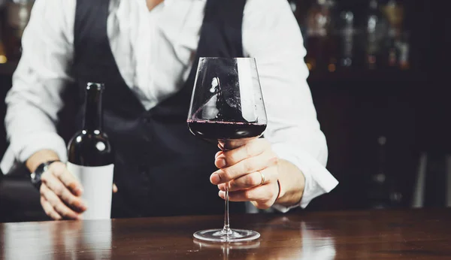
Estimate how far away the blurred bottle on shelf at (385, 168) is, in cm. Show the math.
Edges: (378, 136), (388, 207)
Physical span ≈ 28.5 cm
Apparent span = √((388 − 378)² + (207 − 136)²) = 72 px
Focal length ≈ 610 px
Depth = focal length × physical span ÷ apparent span = 610 × 28.5 ÷ 72 = 241.5 cm
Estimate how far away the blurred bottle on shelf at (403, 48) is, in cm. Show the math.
Edges: (403, 32), (403, 69)
Physical span ≈ 14.8 cm
Apparent span = 69 − 32 = 37 px
Depth = focal length × physical span ÷ apparent span = 610 × 14.8 ÷ 37 = 244.0 cm
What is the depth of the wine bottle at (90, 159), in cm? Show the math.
Edges: (90, 82), (90, 220)
Physical span ≈ 32.6 cm
Apparent span = 220 − 82 = 138 px
Depth = focal length × physical span ÷ apparent span = 610 × 32.6 ÷ 138 = 144.1 cm
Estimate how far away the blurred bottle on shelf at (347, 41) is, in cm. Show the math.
Edges: (346, 10), (346, 66)
Physical span ≈ 22.1 cm
Apparent span = 66 − 10 = 56 px
Depth = focal length × physical span ÷ apparent span = 610 × 22.1 ÷ 56 = 240.7 cm
